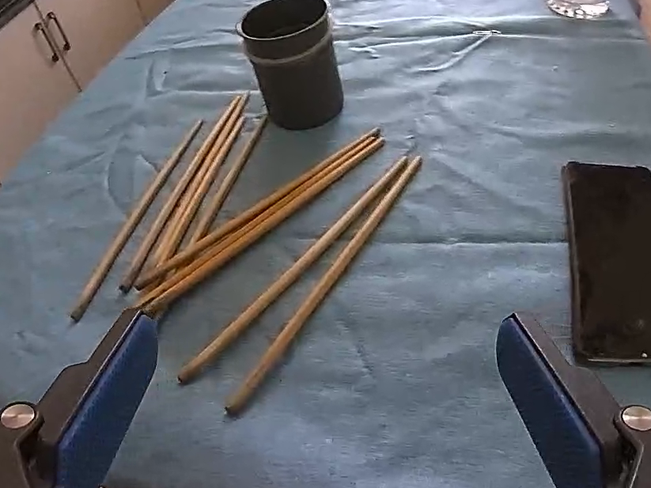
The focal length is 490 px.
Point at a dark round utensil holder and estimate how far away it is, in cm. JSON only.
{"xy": [289, 44], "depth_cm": 37.8}
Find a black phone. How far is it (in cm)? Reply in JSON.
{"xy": [627, 301], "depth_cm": 25.0}
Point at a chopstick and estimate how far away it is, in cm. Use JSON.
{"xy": [364, 234], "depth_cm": 33.7}
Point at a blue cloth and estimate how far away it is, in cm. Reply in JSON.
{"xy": [381, 466], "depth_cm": 22.5}
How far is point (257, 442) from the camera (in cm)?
24.5
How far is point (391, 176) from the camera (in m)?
0.375
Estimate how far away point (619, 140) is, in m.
0.354
